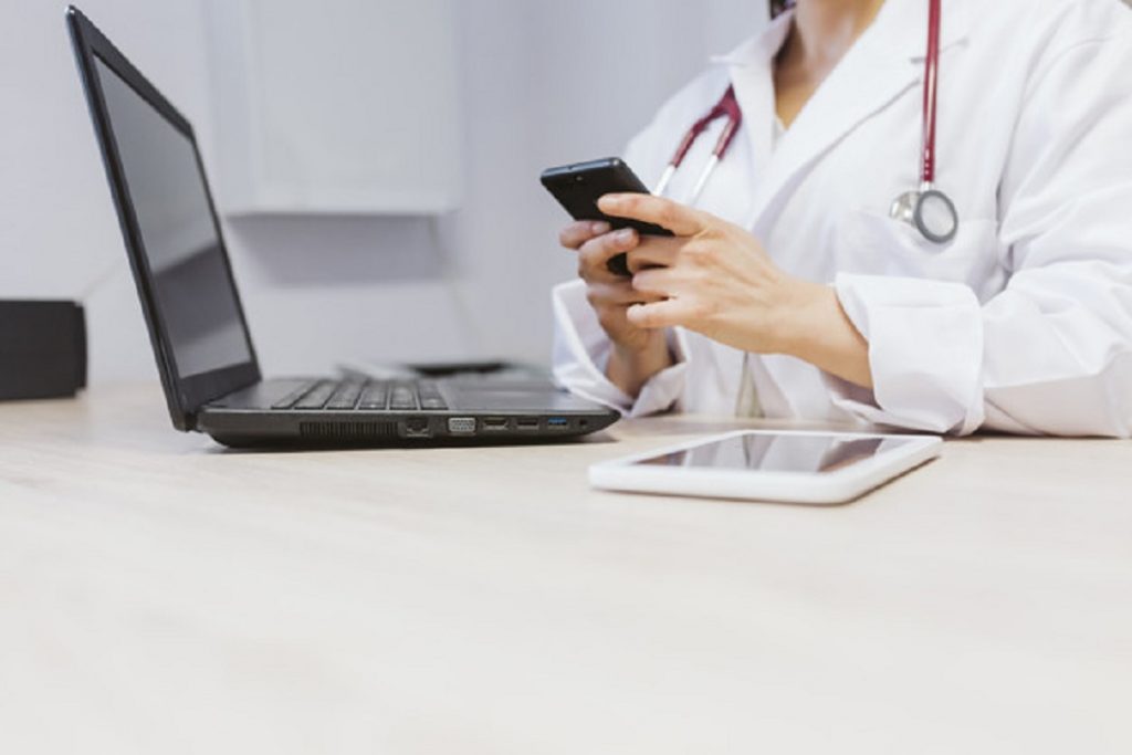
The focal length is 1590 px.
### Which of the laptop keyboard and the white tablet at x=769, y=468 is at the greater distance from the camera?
laptop keyboard

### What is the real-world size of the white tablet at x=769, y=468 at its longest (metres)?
0.193

